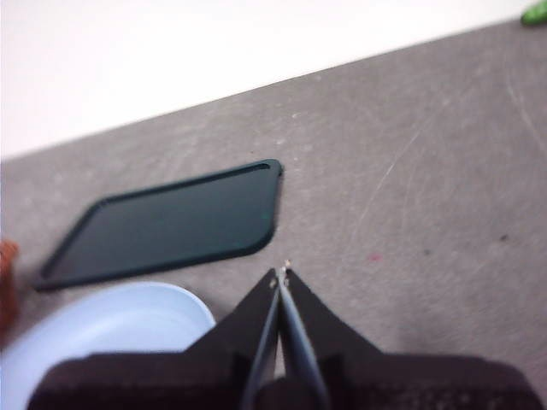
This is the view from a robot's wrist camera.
**Question:** How far off is the surface at [232, 248] from whoever took this picture?
**Answer:** 34.7 centimetres.

**Question:** Can you estimate how far the surface at [485, 247] is from the surface at [125, 91]?
**Answer:** 73.4 centimetres.

**Question:** Is the surface at [393, 102] or is the surface at [485, 247] the farther one from the camera?
**Answer:** The surface at [393, 102].

**Question:** How far is the surface at [364, 166] from where the picture was taken?
**Answer:** 40.8 centimetres.

